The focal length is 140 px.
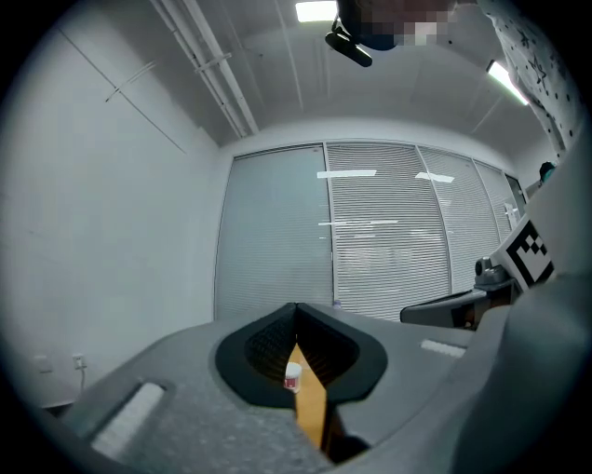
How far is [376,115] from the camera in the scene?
1.37 metres

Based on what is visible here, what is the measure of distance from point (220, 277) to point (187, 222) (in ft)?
2.04

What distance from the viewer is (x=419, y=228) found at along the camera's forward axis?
1.01m

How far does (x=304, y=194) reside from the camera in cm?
125.7

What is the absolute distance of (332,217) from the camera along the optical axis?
1.16 metres

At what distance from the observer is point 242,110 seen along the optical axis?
1204mm

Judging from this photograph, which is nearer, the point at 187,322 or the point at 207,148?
the point at 187,322

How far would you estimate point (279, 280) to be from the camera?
1.12 meters

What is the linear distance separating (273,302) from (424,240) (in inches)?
56.05

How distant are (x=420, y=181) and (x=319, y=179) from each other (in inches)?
42.01

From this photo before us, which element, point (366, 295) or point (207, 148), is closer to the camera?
point (366, 295)

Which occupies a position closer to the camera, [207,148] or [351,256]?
[351,256]

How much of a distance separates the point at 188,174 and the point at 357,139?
185.2 cm

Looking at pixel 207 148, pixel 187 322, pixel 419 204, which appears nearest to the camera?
pixel 187 322

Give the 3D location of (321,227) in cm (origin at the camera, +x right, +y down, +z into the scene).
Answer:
(21.6, -7.9, 116.3)

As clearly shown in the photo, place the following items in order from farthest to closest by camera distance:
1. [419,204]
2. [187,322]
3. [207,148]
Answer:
[207,148] → [419,204] → [187,322]

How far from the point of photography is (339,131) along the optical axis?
4.497ft

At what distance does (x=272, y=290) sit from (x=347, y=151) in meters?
1.56

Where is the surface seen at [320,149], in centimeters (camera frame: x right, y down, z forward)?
(27.0, -95.3, 135.8)

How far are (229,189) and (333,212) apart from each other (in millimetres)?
1139

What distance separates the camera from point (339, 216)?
1.16m

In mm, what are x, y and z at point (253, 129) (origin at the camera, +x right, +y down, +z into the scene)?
(-547, -1391, 1501)

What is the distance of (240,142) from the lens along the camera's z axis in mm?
1570
